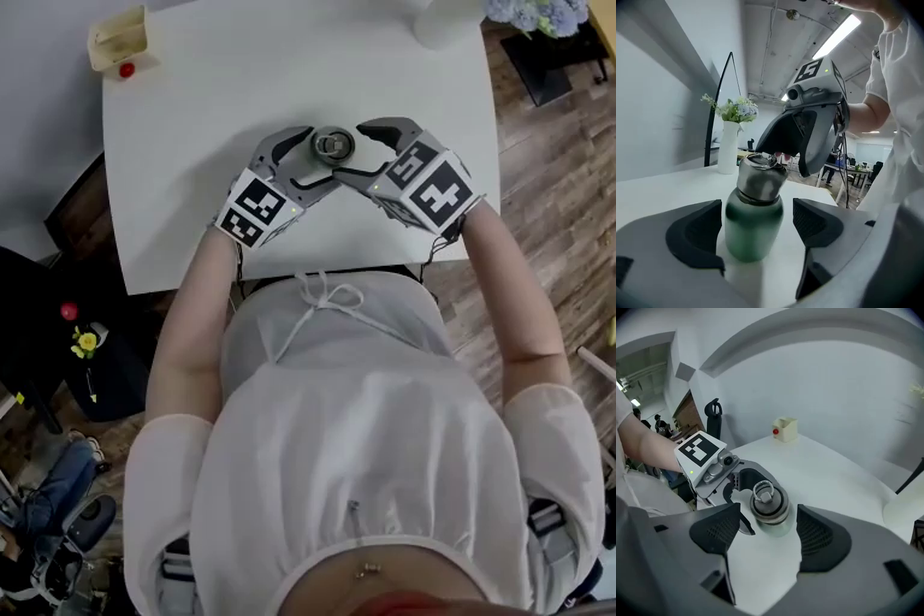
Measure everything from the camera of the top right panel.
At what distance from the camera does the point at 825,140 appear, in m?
0.079m

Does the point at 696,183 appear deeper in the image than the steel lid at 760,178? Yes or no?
yes

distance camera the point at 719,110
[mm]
358mm

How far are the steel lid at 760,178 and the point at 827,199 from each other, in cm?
37.2cm

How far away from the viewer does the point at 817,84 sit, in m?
0.103m

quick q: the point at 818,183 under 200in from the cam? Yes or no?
yes

